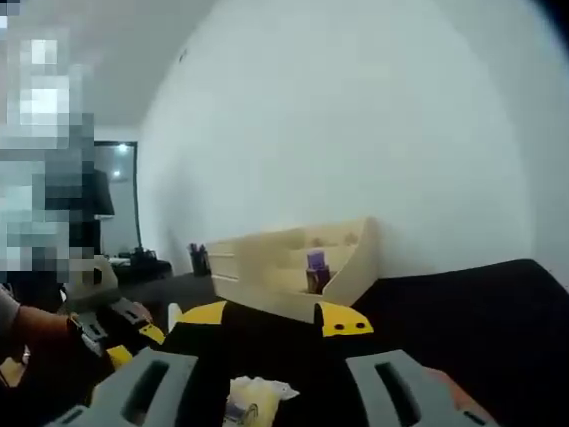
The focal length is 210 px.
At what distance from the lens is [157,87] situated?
1.54m

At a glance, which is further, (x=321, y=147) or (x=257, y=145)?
(x=257, y=145)

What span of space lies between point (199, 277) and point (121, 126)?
2.43m

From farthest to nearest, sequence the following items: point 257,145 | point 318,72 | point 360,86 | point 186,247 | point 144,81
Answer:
point 144,81 → point 186,247 → point 257,145 → point 318,72 → point 360,86

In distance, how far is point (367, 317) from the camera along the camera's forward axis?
0.27 metres

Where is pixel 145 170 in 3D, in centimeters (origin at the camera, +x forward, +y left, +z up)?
(183.6, 144.8, 44.1)

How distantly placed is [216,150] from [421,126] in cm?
77.3

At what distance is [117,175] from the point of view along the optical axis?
2.06m

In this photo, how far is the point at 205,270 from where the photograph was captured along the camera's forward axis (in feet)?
2.78

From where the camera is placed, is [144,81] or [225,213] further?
[144,81]

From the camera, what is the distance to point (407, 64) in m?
0.34

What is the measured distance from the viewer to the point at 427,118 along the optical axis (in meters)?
0.34

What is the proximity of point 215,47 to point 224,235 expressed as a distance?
1009 millimetres

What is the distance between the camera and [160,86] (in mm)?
1518

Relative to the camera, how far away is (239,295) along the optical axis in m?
0.43

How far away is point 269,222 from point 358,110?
41.9 cm

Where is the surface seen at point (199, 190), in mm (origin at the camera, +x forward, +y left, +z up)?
(977, 416, 111)

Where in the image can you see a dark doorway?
(118,192)
